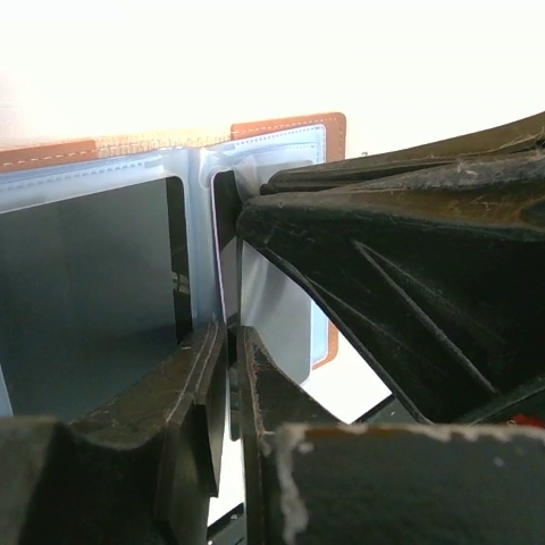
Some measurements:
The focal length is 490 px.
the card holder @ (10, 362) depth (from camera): 4.7 inches
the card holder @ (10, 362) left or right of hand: left
